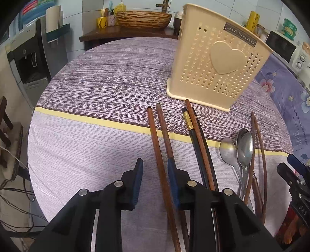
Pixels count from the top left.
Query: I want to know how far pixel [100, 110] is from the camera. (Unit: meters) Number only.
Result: 0.165
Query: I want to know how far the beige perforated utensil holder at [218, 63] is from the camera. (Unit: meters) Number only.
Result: 0.134
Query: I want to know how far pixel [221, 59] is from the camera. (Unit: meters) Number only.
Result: 0.126
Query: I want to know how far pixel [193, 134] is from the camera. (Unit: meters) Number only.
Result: 0.156
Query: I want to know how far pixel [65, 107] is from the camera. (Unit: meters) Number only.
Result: 0.160
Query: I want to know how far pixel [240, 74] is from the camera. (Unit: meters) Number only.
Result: 0.136
